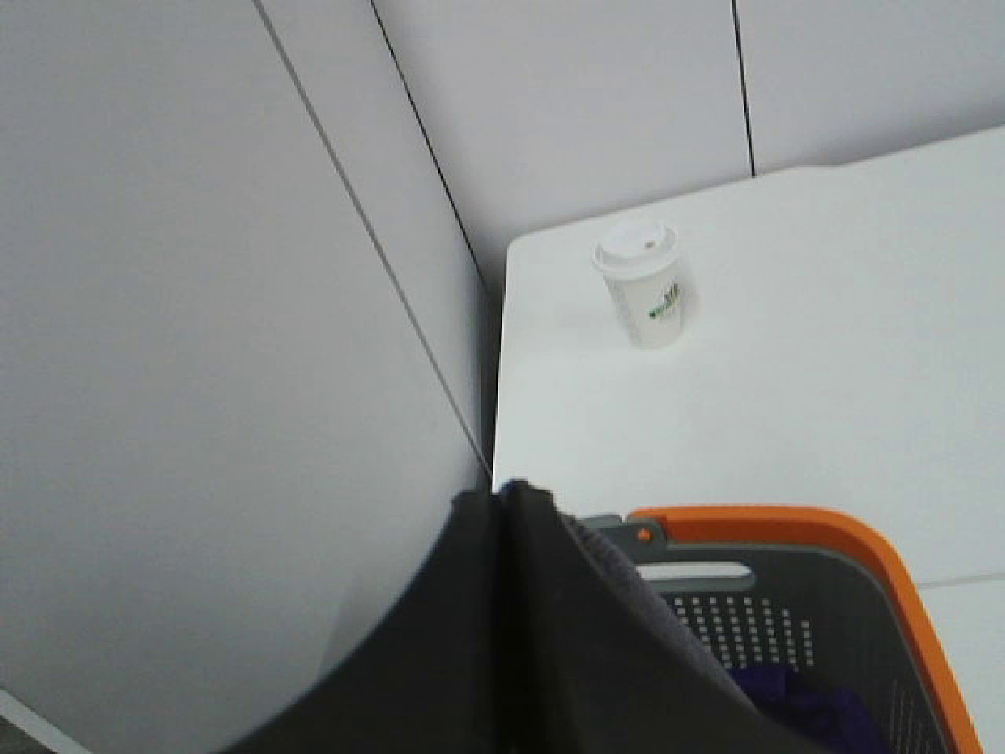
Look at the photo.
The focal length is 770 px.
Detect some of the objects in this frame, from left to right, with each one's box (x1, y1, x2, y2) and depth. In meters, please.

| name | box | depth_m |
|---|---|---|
| white paper cup | [594, 220, 682, 349] | 0.768 |
| gray orange laundry basket | [597, 506, 981, 754] | 0.445 |
| dark blue cloth | [730, 664, 890, 754] | 0.486 |

